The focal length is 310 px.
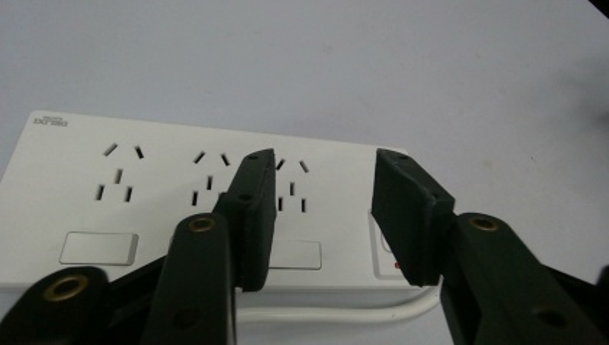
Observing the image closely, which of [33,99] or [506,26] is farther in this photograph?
[506,26]

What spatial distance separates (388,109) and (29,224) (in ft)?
0.74

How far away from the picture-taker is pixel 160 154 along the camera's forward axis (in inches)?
6.44

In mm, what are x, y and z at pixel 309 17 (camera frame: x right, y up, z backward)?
(4, 132, -266)

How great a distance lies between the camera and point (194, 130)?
17.3 cm

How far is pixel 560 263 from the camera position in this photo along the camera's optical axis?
0.719 ft

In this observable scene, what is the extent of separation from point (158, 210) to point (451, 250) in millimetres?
131

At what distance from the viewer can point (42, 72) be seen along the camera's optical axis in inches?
7.67

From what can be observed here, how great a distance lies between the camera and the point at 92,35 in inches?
8.42

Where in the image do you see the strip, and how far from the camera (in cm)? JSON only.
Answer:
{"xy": [145, 209], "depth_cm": 15.1}

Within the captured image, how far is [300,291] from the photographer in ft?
0.52

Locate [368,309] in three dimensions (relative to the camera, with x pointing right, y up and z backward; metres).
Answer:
(0.035, -0.075, -0.170)

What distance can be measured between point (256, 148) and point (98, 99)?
4.31 inches

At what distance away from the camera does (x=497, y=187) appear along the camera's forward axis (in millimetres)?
233

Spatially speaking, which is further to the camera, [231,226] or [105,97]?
[105,97]

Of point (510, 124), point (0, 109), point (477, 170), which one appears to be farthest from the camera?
point (510, 124)

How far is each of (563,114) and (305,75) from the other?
0.813 ft

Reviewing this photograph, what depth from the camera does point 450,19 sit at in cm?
30.6
